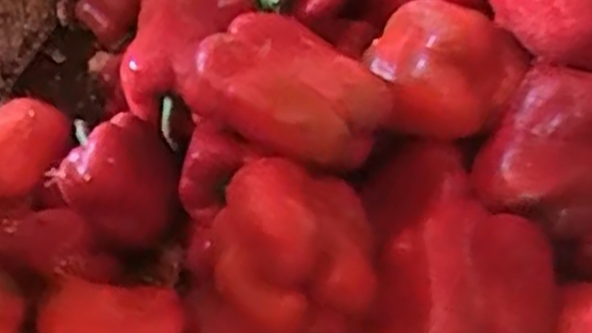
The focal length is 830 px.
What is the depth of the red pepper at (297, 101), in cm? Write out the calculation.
Opposite edges: (183, 54), (371, 149)
Physical size ≈ 14.2 cm
Size in the image = √((371 − 183)² + (149 − 54)²) = 211 px
Depth = focal length × physical size ÷ size in the image = 830 × 14.2 ÷ 211 = 55.9 cm
